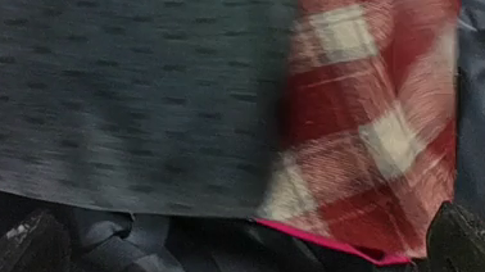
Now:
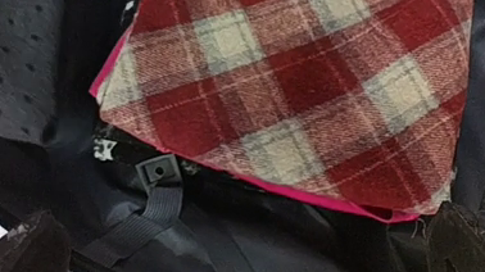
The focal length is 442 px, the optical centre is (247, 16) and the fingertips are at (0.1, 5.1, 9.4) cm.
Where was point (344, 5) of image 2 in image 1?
[350, 37]
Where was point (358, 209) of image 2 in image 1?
[350, 248]
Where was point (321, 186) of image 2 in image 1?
[312, 224]
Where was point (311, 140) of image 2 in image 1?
[304, 175]
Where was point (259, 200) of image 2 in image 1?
[250, 232]
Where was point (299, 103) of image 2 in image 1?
[294, 135]
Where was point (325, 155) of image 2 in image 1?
[318, 193]
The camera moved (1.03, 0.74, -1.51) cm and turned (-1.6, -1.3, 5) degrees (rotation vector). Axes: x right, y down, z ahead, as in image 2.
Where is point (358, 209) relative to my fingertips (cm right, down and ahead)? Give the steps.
Match in image 1: (350, 248)
Lens distortion: too large to triangulate
Depth: about 27.8 cm
Right of the camera: about 7.6 cm
Down from the camera: about 13.3 cm
From the fingertips = (right, down, depth) - fingertips = (7.6, 13.3, 27.8) - (0.1, 5.1, 9.4) = (7.5, 8.2, 18.4) cm
If I closed now, would that point be between the fingertips? no
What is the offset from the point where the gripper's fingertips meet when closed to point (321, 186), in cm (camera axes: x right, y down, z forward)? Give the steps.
Match in image 1: (312, 224)
Lens distortion: too large to triangulate
Depth: about 26.7 cm
Right of the camera: about 4.7 cm
Down from the camera: about 10.9 cm
From the fingertips = (right, down, depth) - fingertips = (4.7, 10.9, 26.7) - (0.1, 5.1, 9.4) = (4.6, 5.8, 17.3) cm
If I closed now, would that point be between the fingertips? no
